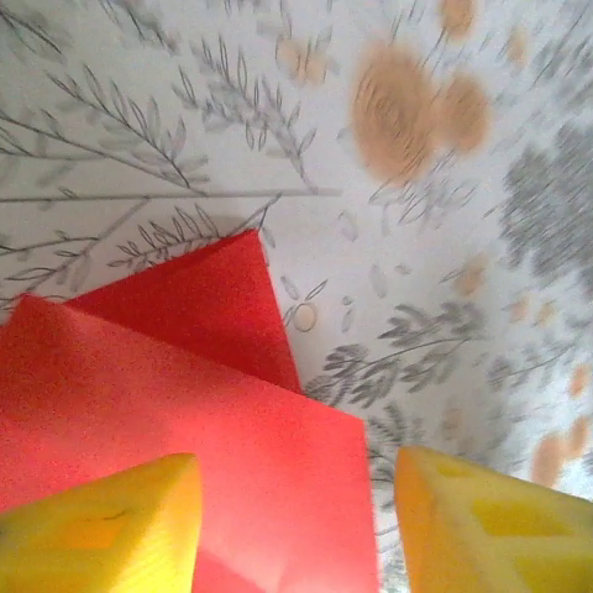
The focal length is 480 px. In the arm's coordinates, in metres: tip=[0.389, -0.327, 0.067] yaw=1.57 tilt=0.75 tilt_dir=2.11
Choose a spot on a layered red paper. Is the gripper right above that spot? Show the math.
Layered red paper: at (137, 408)
Going straight down, the gripper lands at: (190, 413)
Gap right in the image ≈ -0.014 m
Gap up in the image ≈ 0.005 m
Image right, in the arm's axes = (cos(yaw), sin(yaw)) = (cos(1.57), sin(1.57)) = (0.001, 1.000)
Image up, in the arm's axes = (-sin(yaw), cos(yaw)) = (-1.000, 0.001)
Move = gap right * image right + gap up * image up = -0.014 * (0.001, 1.000) + 0.005 * (-1.000, 0.001) = (-0.005, -0.014) m
Goal = tip + move = (0.389, -0.327) + (-0.005, -0.014) = (0.384, -0.341) m
Distance to move = sqrt((-0.005)^2 + (-0.014)^2) = 0.015 m
Lined up (within 0.02 m)? 0.015 < 0.02, so yes
